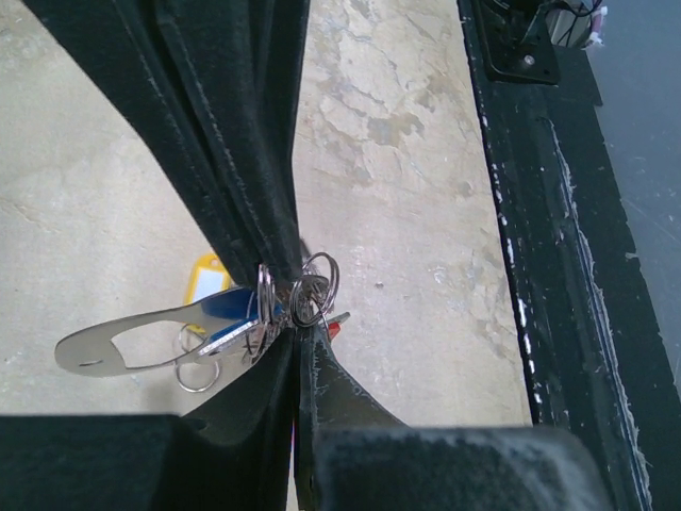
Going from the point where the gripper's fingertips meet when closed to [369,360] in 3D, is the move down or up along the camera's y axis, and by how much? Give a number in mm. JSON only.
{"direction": "down", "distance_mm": 38}

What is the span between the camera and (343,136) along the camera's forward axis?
0.335 m

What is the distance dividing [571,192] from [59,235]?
1.196 feet

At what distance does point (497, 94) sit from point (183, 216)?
280mm

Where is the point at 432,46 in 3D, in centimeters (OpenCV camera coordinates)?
(7.9, -18.0, 39.7)

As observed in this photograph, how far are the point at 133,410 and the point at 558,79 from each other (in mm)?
424

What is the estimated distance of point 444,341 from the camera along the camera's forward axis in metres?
0.295

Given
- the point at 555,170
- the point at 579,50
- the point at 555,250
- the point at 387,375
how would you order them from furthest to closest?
the point at 579,50 → the point at 555,170 → the point at 555,250 → the point at 387,375

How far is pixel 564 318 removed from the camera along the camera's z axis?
0.322 meters

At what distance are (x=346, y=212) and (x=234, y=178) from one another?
0.230 metres

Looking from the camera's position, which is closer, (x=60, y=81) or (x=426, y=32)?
(x=60, y=81)

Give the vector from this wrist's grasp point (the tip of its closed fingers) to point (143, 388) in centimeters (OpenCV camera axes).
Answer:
(-9.2, 4.5, 8.9)

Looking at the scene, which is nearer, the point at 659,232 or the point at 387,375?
the point at 387,375

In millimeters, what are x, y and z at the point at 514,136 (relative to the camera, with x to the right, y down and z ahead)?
(142, -97, 377)

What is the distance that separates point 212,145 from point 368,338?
218 mm

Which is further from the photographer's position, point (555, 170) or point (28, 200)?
point (555, 170)

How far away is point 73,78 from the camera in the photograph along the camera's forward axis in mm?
293

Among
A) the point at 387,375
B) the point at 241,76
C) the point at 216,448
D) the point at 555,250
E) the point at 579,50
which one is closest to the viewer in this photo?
the point at 216,448

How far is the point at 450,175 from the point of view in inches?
13.73

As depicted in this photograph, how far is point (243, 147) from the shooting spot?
0.080 meters

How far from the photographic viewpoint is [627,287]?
34.4 centimetres

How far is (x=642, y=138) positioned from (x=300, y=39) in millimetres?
415

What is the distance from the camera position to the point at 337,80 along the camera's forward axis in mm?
354

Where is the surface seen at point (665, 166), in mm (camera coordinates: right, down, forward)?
(285, -78, 406)

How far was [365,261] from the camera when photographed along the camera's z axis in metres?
0.301

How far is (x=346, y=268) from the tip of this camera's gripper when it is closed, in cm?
15.0

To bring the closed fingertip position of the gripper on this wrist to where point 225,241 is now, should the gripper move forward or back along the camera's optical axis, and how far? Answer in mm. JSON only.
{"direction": "back", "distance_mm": 55}
